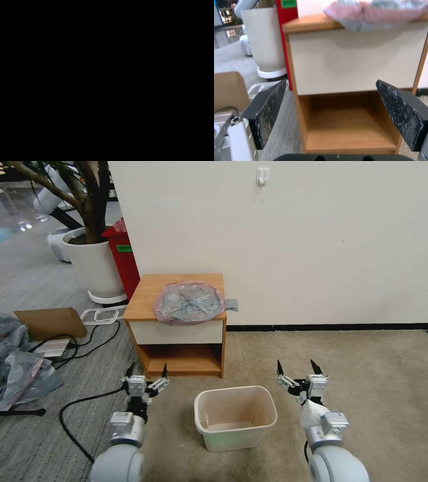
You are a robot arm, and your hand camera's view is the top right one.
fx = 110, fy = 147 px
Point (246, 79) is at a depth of 1.15 m.
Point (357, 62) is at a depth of 0.30 m.
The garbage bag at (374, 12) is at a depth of 0.22 m.
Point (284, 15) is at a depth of 0.72 m.
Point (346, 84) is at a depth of 0.33 m.
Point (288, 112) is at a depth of 0.73 m.
